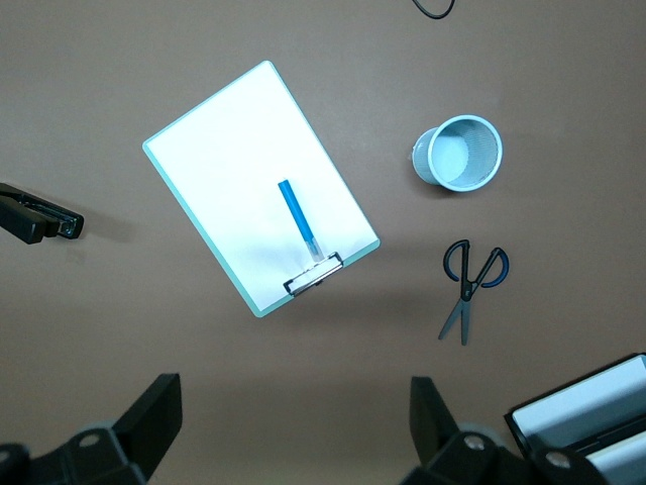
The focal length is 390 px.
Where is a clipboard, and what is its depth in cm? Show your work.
Location: (223, 159)
Edge pixels: (203, 101), (311, 262)
Apparent span = sqrt((311 - 203)^2 + (262 - 101)^2) = 194 px
Actual span: about 27.8 cm
Distance = focal length * actual span / apparent span = 390 * 27.8 / 194 = 55.9 cm
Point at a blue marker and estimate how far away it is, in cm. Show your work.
Location: (299, 217)
Edge pixels: (282, 182), (320, 261)
Apparent span = sqrt((320 - 282)^2 + (261 - 182)^2) = 88 px
Actual span: about 12.7 cm
Distance = focal length * actual span / apparent span = 390 * 12.7 / 88 = 56.3 cm
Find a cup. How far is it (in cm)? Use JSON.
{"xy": [458, 154], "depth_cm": 55.3}
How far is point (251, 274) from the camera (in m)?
0.590
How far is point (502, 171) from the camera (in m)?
0.566
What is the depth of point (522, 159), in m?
0.563
